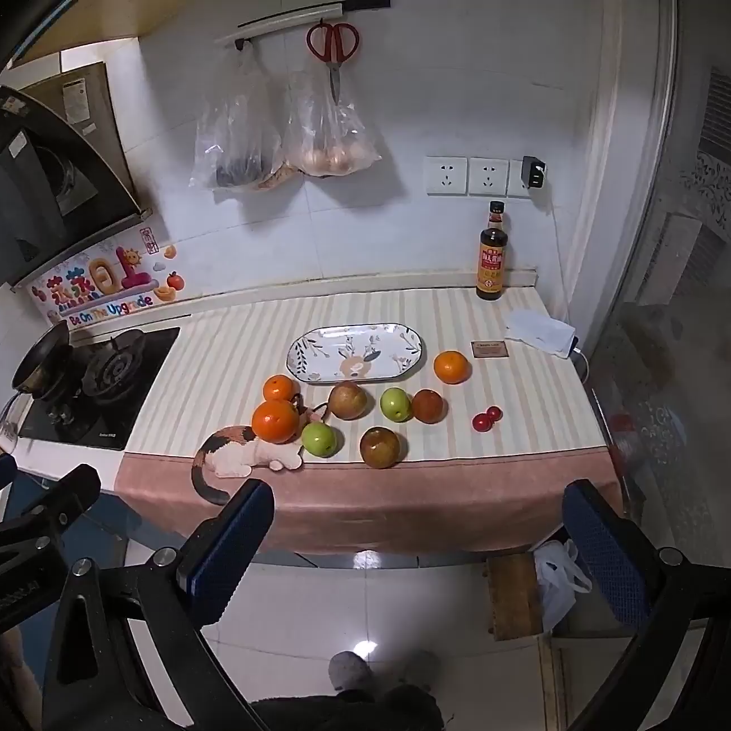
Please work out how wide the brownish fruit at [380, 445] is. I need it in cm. 6.3 cm.
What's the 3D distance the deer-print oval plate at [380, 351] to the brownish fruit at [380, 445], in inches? 10.0 in.
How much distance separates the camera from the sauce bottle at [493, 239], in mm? 713 mm.
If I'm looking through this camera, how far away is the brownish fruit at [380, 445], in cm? 52.2 cm.
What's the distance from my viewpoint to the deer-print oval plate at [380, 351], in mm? 717 mm.
